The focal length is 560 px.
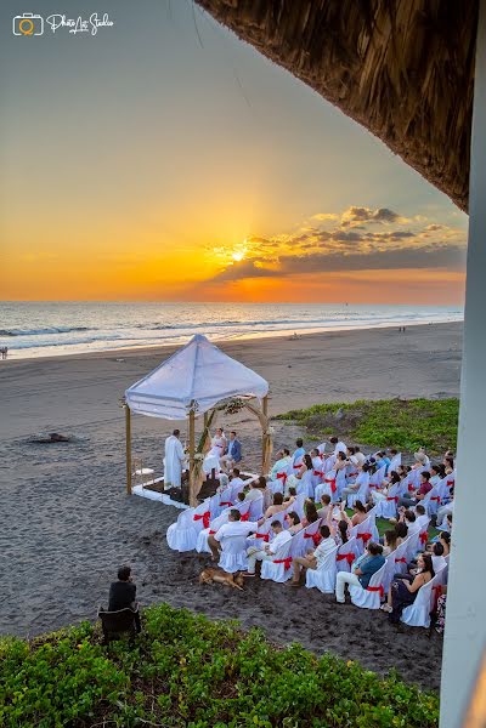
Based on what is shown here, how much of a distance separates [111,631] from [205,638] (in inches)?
41.7

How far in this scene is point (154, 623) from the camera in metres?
6.42

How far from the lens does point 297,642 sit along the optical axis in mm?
6703

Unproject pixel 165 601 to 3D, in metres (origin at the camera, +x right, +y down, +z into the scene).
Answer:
(-1.09, 3.34, 7.83)

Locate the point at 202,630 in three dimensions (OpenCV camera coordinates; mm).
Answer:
(-472, 3095, 6453)

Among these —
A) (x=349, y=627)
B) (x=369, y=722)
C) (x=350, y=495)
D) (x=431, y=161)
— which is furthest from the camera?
(x=350, y=495)

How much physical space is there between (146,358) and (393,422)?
935 inches

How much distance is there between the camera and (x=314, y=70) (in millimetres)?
2033

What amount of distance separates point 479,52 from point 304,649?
6352mm

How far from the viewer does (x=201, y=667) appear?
555 cm

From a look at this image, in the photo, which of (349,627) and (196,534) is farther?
(196,534)

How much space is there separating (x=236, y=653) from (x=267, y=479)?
6821 millimetres

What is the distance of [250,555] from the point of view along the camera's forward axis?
8.69 meters

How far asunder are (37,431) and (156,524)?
9.50 m

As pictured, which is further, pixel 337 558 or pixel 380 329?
pixel 380 329

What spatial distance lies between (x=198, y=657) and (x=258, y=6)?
578 centimetres

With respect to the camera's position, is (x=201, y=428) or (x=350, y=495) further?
(x=201, y=428)

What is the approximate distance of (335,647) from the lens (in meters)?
6.76

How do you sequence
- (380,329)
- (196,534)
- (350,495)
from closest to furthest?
(196,534) < (350,495) < (380,329)

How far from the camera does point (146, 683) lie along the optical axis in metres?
5.47

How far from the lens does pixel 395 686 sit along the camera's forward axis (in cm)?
536

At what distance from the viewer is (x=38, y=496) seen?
12250 mm

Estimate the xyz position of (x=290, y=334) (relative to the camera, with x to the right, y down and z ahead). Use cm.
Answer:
(563, -349, 6519)
